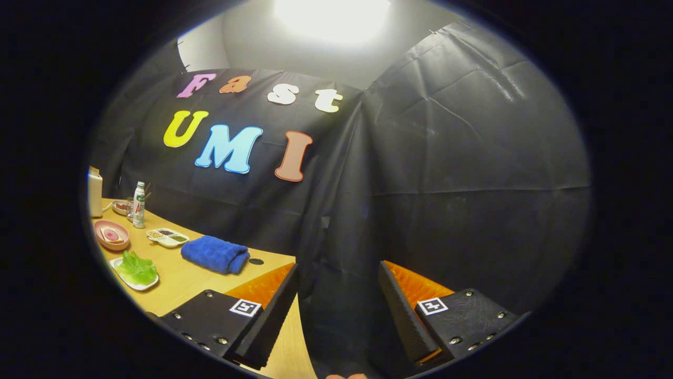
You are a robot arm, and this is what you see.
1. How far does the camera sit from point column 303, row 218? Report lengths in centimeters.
~67.3 cm
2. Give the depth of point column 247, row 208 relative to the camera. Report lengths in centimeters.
~61.5 cm
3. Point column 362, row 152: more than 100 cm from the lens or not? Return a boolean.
false
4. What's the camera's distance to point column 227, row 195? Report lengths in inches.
~23.2 in
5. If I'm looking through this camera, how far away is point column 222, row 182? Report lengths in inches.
~22.9 in
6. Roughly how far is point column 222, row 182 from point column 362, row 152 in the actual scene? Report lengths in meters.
~0.579 m
